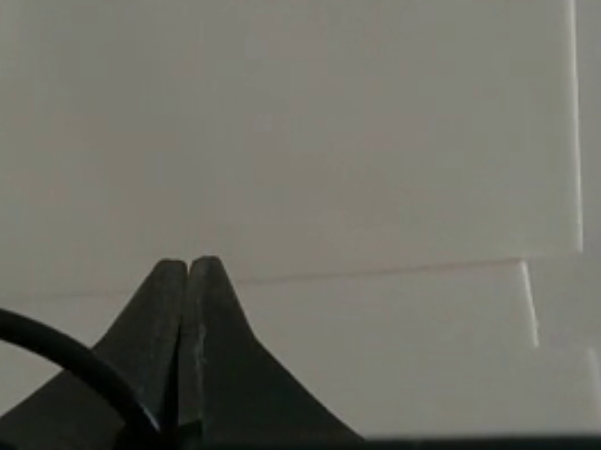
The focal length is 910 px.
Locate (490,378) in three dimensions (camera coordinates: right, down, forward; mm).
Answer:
(128, 104, 641)

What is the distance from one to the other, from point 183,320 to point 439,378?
0.557m

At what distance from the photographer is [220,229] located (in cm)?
68.7

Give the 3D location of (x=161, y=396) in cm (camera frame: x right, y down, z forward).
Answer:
(-1.4, 1.7, 9.0)

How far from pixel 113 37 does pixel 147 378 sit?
49.3 centimetres

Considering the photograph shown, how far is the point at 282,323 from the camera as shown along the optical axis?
0.706m

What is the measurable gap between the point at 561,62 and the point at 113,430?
0.521 metres

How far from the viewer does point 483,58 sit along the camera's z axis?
1.824 ft

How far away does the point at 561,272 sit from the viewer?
2.296 ft

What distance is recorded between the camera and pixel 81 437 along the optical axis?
77 mm

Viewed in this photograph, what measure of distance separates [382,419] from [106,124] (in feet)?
0.914

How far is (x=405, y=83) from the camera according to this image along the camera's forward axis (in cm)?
57.3

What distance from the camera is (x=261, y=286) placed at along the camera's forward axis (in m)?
0.731

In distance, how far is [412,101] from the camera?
1.912 feet

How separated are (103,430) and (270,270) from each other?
25.15 inches

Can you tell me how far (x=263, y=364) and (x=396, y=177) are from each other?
543 millimetres

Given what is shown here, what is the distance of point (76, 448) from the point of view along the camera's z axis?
0.242 feet

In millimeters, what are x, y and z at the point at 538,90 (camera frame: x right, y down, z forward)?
(147, -85, 573)
